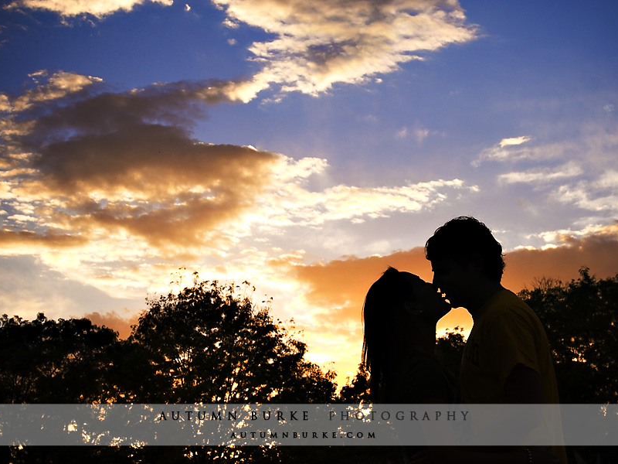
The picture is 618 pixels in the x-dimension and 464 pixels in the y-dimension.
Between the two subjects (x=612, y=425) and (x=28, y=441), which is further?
(x=28, y=441)

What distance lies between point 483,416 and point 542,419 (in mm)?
314

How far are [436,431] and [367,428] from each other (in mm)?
48547

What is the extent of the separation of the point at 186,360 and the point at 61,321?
21730mm

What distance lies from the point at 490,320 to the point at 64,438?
49272mm

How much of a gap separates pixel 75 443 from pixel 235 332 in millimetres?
16479

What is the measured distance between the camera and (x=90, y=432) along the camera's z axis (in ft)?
143

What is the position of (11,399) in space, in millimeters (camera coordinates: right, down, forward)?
(-24311, 13702, 45048)

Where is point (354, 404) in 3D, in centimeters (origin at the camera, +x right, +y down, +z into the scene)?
(409, 1563, 4953)

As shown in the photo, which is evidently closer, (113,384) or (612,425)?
(612,425)

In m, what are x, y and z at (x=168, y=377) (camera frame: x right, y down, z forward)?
(-9.90, 10.29, 38.77)

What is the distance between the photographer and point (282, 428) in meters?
43.5

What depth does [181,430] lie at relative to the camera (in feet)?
128

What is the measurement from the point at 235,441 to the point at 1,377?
836 inches

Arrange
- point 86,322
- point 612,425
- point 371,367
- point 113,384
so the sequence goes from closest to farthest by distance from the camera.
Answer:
1. point 371,367
2. point 612,425
3. point 113,384
4. point 86,322

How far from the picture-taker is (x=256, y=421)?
1492 inches

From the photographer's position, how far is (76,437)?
44501 mm

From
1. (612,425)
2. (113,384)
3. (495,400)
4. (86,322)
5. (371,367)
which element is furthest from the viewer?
(86,322)

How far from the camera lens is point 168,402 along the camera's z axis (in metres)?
38.3

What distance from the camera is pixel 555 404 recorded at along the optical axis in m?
2.98

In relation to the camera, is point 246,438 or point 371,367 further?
point 246,438

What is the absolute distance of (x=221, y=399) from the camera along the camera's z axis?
125 feet

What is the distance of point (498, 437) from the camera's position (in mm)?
2829
